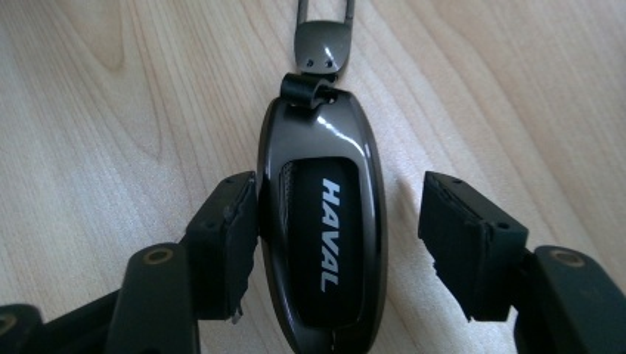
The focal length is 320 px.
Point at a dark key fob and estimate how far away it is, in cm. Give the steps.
Location: (322, 226)
Edge pixels: (259, 213), (384, 213)
Apparent size = 384 - 259 = 125 px
Physical size ≈ 3.8 cm
Depth = focal length * physical size / apparent size = 320 * 3.8 / 125 = 9.7 cm
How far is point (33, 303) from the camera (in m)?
0.119
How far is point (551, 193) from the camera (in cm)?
11.6
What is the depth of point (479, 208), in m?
0.075
